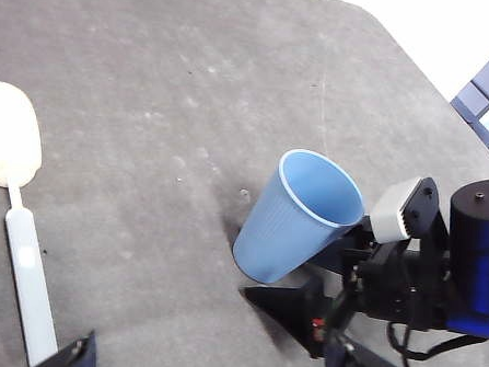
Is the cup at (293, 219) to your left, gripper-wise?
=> No.
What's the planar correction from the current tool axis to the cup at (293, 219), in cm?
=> right: 6.3, then down: 4.3
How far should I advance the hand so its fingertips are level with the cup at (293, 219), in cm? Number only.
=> 25.7
